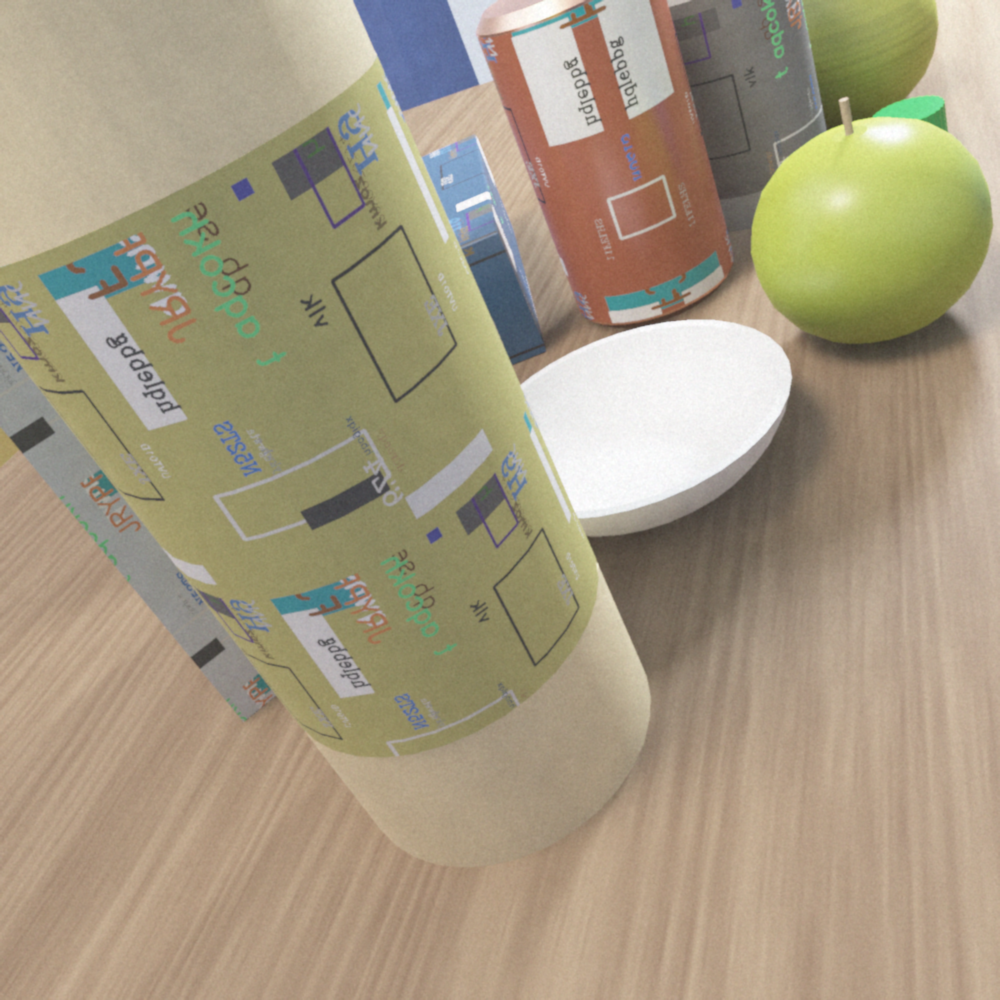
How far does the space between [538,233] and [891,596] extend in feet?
1.079

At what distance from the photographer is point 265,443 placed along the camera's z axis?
142mm

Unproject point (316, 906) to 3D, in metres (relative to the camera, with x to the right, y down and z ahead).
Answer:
(-0.042, 0.093, 0.214)

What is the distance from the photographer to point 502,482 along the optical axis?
0.550 feet

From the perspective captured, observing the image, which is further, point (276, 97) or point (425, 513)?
point (425, 513)

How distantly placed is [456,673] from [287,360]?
6.8cm

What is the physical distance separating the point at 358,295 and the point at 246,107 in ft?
0.096

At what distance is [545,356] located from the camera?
0.384m

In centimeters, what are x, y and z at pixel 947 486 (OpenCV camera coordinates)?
(11.5, -0.3, 24.1)

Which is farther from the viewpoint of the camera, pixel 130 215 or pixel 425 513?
pixel 425 513

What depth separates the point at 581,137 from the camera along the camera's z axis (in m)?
0.326

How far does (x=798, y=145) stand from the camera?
0.385 metres

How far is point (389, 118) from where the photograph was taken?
0.476 feet

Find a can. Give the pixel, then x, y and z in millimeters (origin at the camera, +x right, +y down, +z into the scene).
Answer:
(611, 152), at (39, -121, 328)

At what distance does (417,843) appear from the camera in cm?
20.7

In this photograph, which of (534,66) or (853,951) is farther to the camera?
(534,66)

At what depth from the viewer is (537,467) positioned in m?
0.179

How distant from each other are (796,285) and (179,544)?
0.200 m
